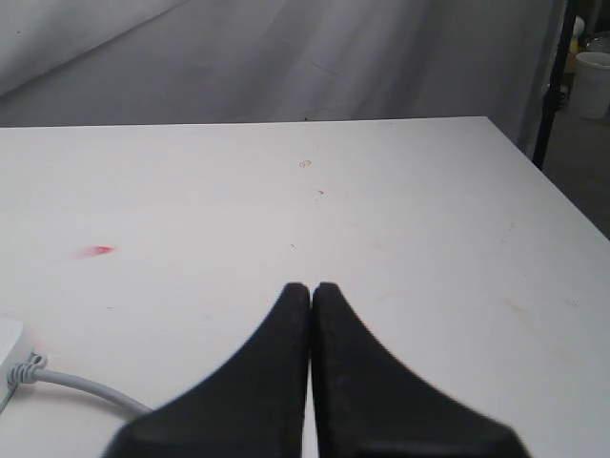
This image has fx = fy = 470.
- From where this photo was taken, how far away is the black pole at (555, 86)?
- 91.0 cm, roughly.
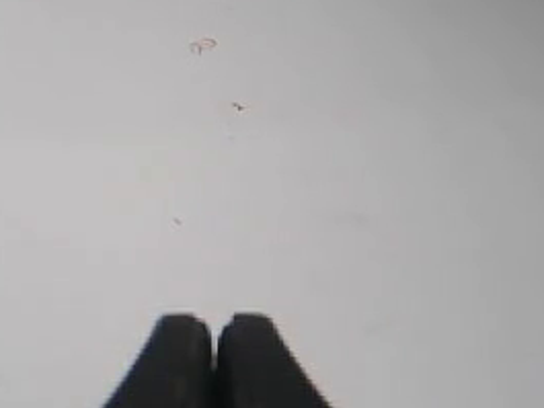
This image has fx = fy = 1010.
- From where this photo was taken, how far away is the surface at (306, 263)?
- 41.6 cm, roughly.
